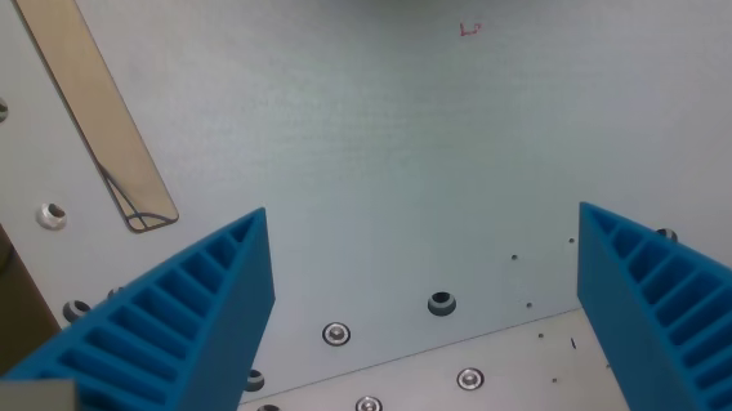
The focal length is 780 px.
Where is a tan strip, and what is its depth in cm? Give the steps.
Position in the image: (90, 70)
Edges: (43, 58), (90, 35)
Apparent size = √((90 − 43)² + (58 − 35)²) = 52 px
True size ≈ 3.0 cm
Distance = focal length × true size / apparent size = 780 × 3.0 / 52 = 45.0 cm
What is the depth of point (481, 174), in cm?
46.0
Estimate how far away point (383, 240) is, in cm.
47.7
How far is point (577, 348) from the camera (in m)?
0.510
